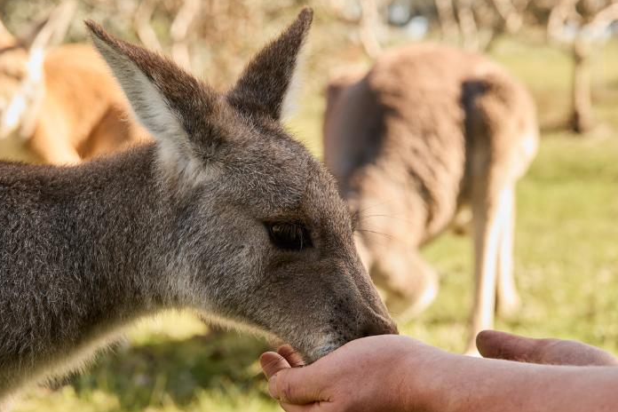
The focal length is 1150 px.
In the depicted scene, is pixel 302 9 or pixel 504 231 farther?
pixel 504 231

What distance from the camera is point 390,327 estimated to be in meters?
2.82

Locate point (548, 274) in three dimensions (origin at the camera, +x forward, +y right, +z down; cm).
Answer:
(953, 197, 57)

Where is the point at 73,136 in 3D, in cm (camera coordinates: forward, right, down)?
(868, -179, -53)

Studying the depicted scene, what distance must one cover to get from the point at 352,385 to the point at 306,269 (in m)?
0.89

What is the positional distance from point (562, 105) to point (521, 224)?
58.8 feet

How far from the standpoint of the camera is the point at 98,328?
9.63 ft

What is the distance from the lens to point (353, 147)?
7.22 metres

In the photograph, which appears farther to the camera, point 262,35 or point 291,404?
point 262,35

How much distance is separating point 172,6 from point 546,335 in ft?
26.7

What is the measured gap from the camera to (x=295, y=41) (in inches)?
134

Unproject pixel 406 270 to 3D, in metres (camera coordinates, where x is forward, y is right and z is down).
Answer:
(5.98, 0.50, 0.34)

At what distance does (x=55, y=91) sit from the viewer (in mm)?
8809

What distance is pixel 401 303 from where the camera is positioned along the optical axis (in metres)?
6.01

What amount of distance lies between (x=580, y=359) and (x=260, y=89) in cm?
139

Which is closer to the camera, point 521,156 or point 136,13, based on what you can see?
point 521,156

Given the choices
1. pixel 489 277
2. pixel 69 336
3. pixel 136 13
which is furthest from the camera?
pixel 136 13

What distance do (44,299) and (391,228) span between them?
13.0 feet

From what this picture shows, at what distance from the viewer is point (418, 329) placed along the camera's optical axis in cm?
757

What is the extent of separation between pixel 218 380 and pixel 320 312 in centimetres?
341

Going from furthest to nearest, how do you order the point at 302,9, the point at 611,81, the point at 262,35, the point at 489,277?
the point at 611,81, the point at 262,35, the point at 489,277, the point at 302,9

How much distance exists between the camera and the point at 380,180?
6789mm

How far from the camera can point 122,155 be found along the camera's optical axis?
3.16m
